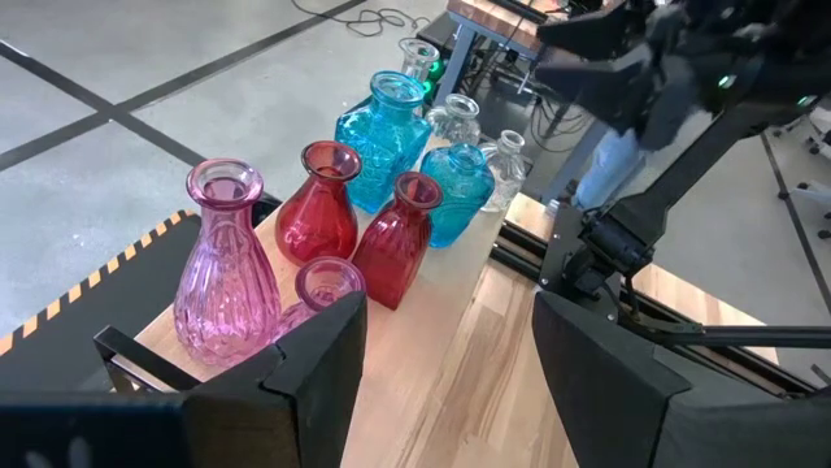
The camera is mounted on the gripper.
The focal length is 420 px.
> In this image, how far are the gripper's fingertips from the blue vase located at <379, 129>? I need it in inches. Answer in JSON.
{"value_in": 10.7}
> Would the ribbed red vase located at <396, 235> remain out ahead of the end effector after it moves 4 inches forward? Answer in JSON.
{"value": true}
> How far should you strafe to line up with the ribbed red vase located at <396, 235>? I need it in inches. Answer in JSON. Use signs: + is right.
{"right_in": -1.1}
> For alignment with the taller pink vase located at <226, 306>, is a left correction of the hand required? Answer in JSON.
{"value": true}
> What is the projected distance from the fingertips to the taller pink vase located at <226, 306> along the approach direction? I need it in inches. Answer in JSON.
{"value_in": 4.9}
